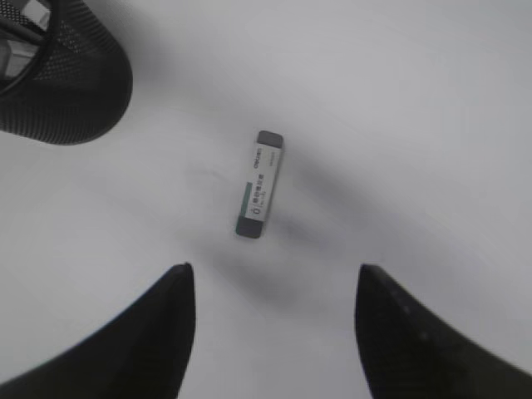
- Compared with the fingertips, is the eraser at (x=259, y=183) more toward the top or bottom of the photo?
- top
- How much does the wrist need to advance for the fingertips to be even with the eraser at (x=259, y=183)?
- approximately 4.9 in
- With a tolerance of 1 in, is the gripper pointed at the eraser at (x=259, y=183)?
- yep
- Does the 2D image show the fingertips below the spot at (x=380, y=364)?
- nope
